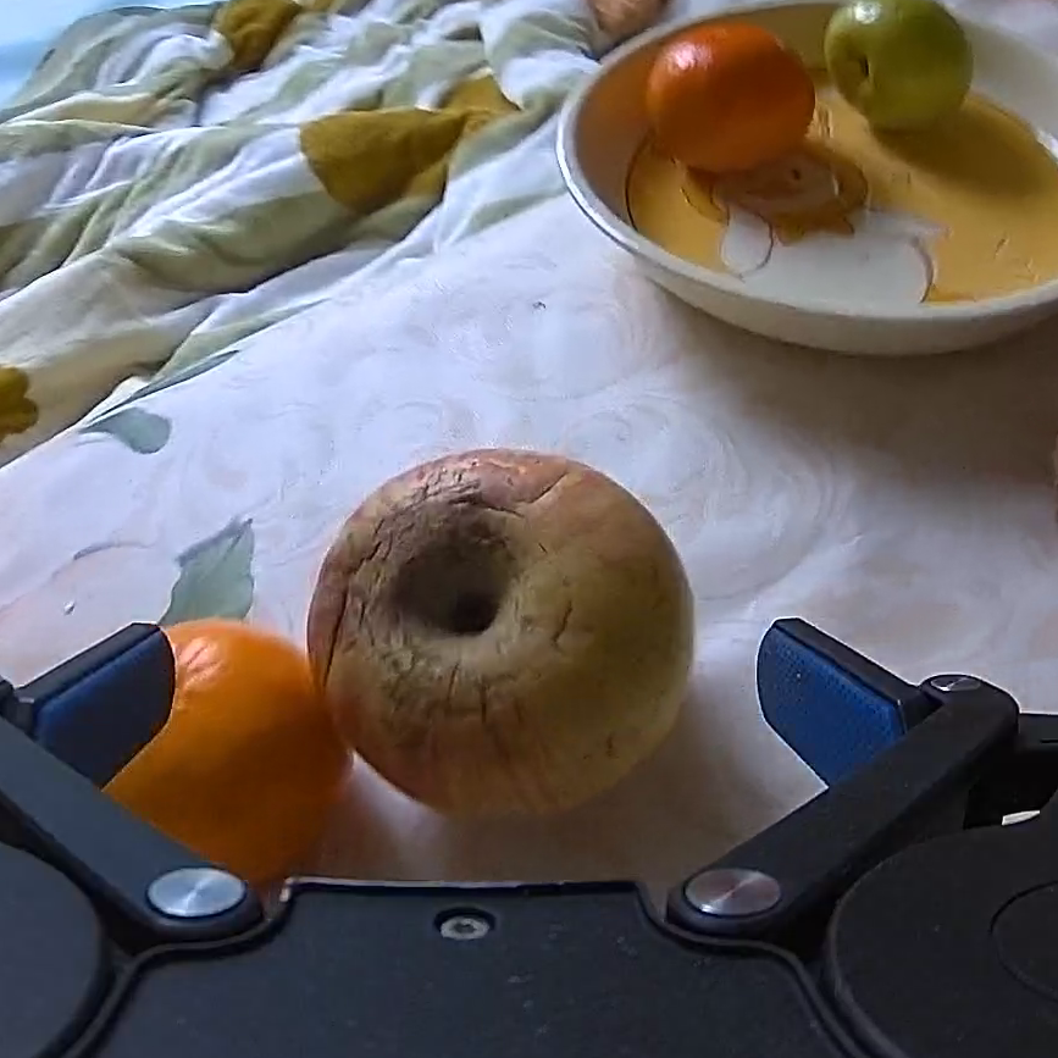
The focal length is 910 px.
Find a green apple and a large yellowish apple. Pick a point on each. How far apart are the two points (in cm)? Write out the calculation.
Green apple: pixel (893, 48), depth ~ 25.6 cm
Large yellowish apple: pixel (500, 615), depth ~ 14.6 cm
Gap in the image plane ~ 20.4 cm
Depth gap = 25.6 - 14.6 = 11.0 cm
Straight-line distance = sqrt(gap in the image plane**2 + depth gap**2) = sqrt(20.4**2 + 11.0**2) = 23.2 cm
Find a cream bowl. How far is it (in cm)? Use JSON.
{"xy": [602, 131], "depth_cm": 29.4}
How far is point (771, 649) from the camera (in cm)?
13.3
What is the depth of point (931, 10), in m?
0.256
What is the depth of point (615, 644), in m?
0.142
